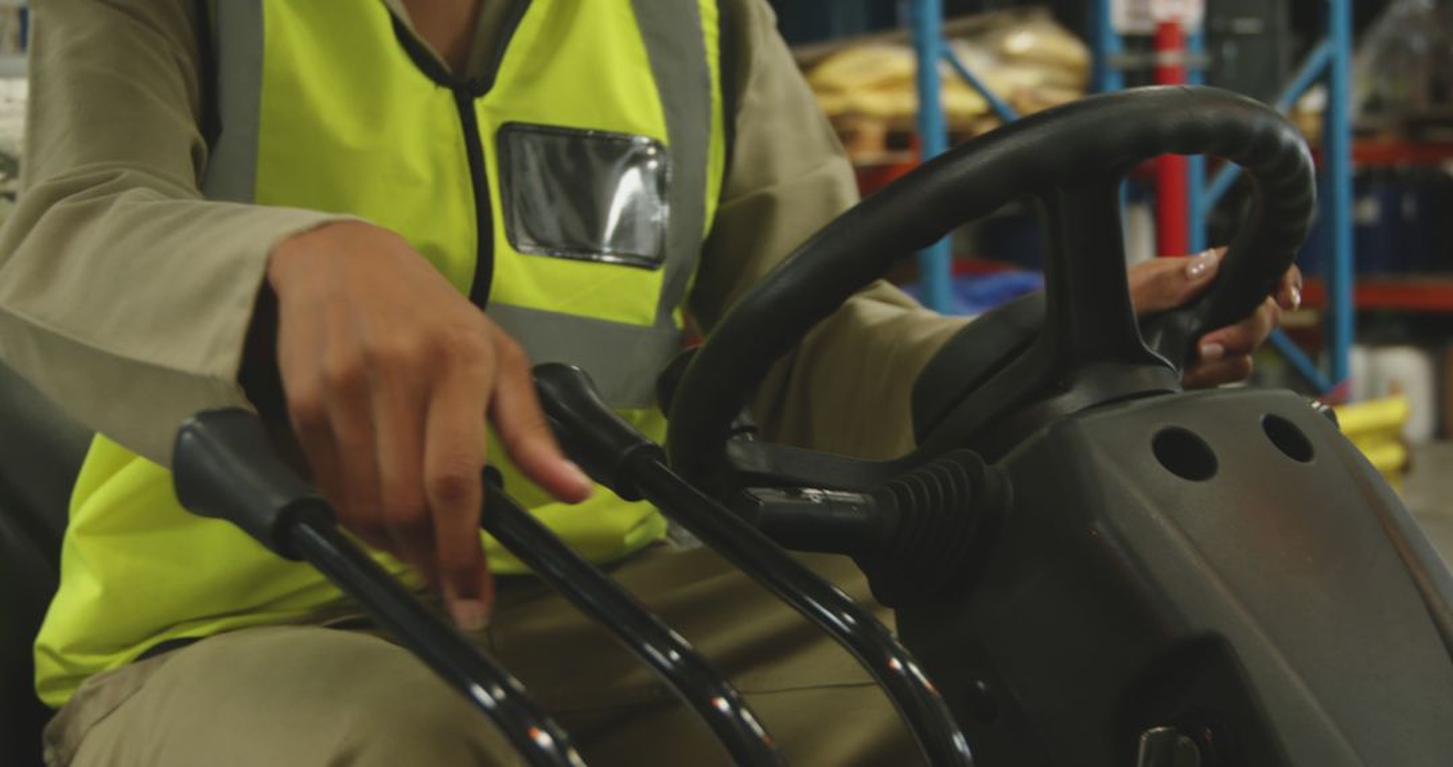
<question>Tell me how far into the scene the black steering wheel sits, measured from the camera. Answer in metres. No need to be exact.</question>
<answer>About 1.2 meters.</answer>
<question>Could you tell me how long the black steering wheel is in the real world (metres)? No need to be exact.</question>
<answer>About 0.3 meters.</answer>
